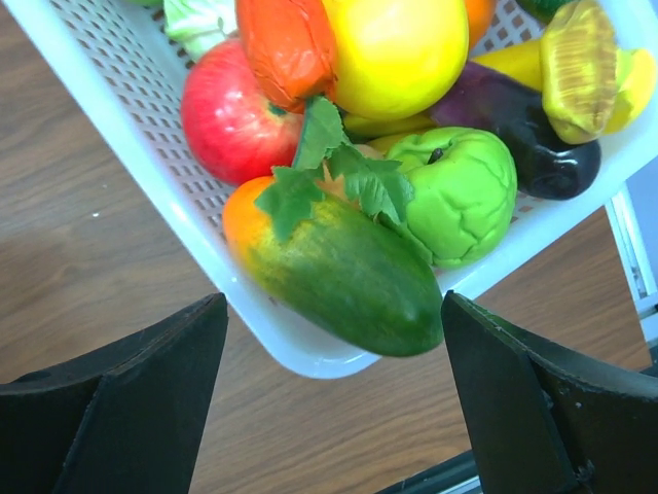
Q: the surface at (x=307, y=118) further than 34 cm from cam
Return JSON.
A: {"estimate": false}
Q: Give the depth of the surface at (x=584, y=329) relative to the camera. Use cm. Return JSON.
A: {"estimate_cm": 33.7}
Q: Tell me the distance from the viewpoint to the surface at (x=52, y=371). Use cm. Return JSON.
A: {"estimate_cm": 7.9}
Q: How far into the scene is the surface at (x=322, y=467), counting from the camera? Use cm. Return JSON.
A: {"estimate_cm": 32.0}
